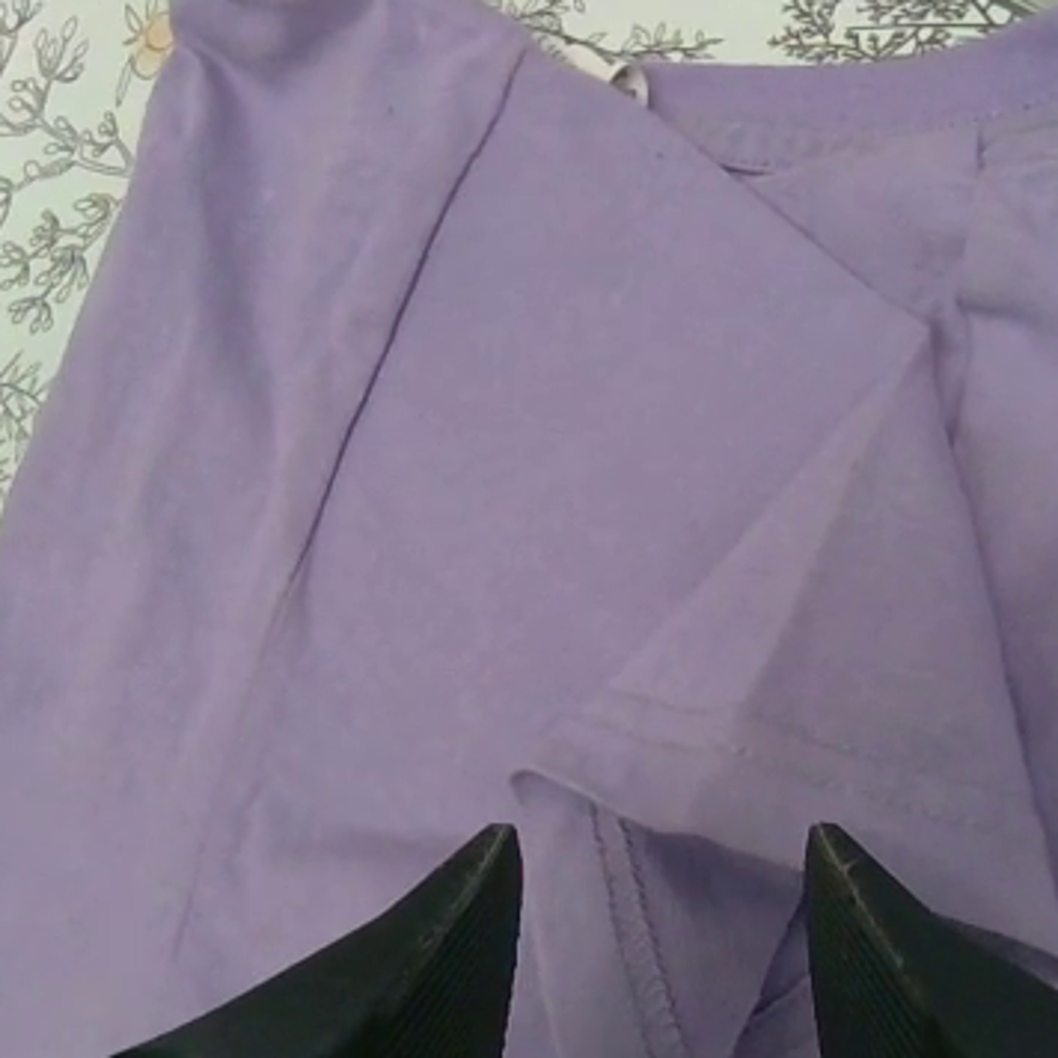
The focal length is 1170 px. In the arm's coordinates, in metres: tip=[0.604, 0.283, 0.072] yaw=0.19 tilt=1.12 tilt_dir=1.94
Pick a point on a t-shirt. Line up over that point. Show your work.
T-shirt: at (679, 479)
Where the gripper would land: (726, 865)
Gap right in the image ≈ -0.011 m
Gap up in the image ≈ 0.067 m
Image right, in the arm's axes = (cos(yaw), sin(yaw)) = (cos(0.19), sin(0.19)) = (0.982, 0.189)
Image up, in the arm's axes = (-sin(yaw), cos(yaw)) = (-0.189, 0.982)
Move = gap right × image right + gap up × image up = -0.011 × (0.982, 0.189) + 0.067 × (-0.189, 0.982) = (-0.023, 0.064) m
New position = tip + move = (0.604, 0.283) + (-0.023, 0.064) = (0.581, 0.347) m
Distance to move = √((-0.023)² + 0.064²) = 0.068 m
Lined up to begin with (within 0.02 m)? 0.068 ≥ 0.02, so no
